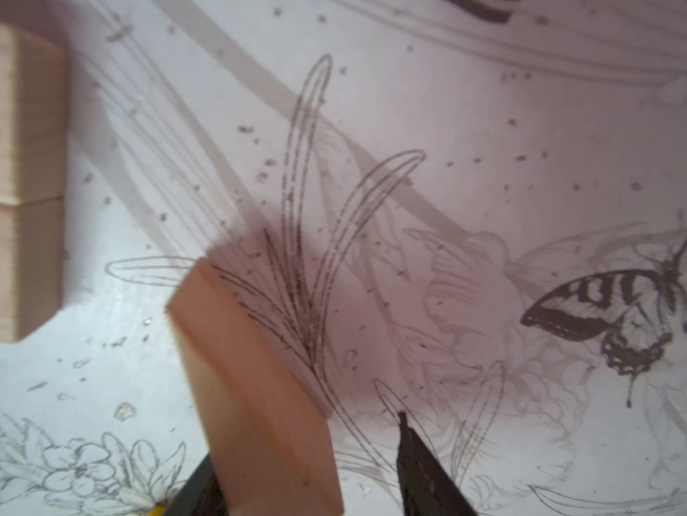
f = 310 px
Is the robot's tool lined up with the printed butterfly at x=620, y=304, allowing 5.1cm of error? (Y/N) N.
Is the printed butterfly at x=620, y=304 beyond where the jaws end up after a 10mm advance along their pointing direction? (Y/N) Y.
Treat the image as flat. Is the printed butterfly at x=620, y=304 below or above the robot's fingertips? Above.
